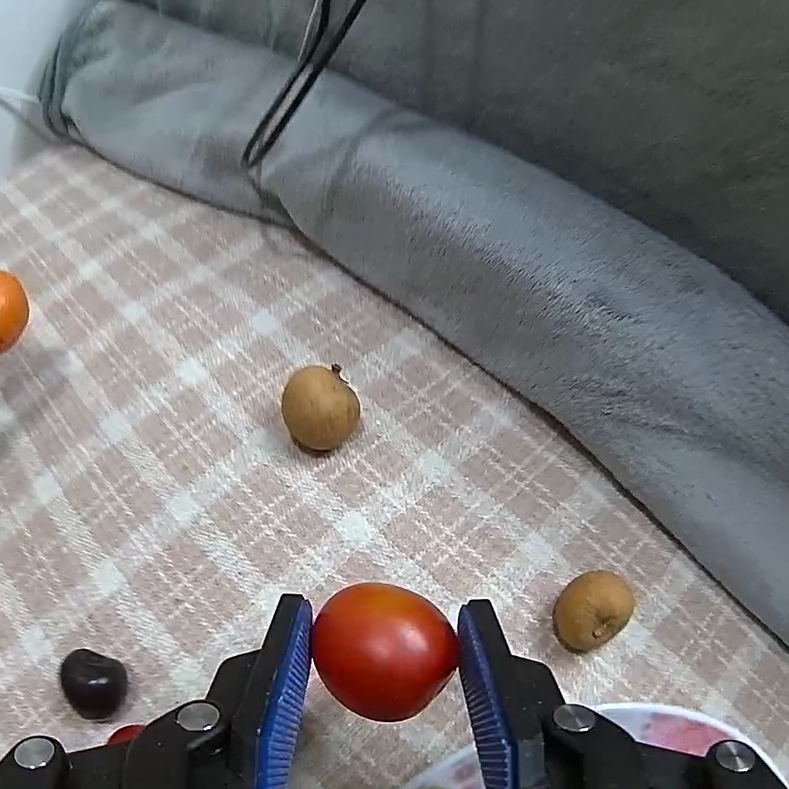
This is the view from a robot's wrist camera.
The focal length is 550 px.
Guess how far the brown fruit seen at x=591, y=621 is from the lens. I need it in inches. 6.4 in.
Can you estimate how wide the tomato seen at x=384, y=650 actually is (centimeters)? 3.2 cm.
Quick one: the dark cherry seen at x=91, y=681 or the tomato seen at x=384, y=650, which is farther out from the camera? The dark cherry.
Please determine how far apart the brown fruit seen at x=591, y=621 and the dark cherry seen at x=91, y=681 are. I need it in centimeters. 16.0 cm.
